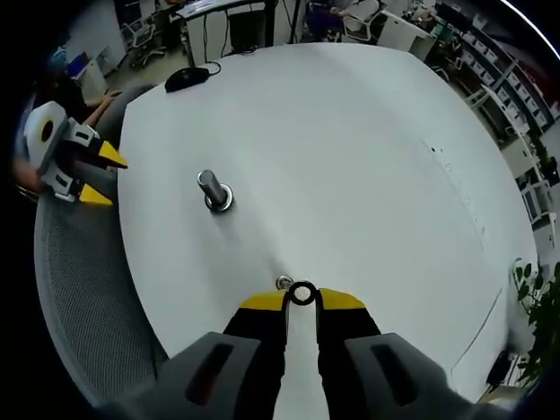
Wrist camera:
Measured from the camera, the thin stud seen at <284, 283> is 20.6 cm away.
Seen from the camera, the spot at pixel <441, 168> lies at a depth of 27.5 cm.
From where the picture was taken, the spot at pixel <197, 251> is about 21.7 cm away.
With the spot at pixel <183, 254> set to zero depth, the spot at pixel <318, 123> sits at 7.4 cm.
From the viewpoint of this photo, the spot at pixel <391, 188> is 25.3 cm away.
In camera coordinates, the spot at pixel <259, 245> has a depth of 22.2 cm.
